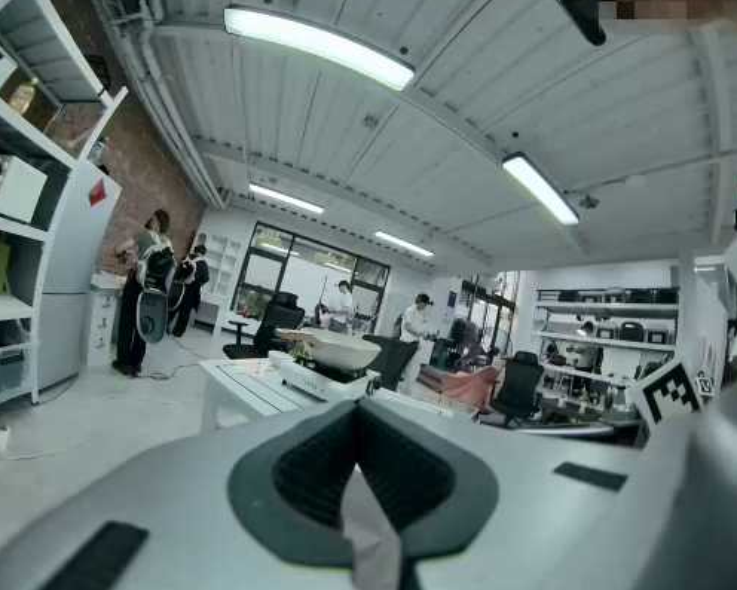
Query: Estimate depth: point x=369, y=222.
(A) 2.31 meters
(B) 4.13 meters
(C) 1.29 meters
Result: (B)
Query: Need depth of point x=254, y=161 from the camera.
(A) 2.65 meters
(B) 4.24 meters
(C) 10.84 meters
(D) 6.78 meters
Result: (A)
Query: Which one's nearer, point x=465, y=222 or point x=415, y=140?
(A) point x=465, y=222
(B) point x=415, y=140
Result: (B)
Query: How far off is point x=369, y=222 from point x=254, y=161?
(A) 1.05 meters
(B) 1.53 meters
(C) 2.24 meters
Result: (C)
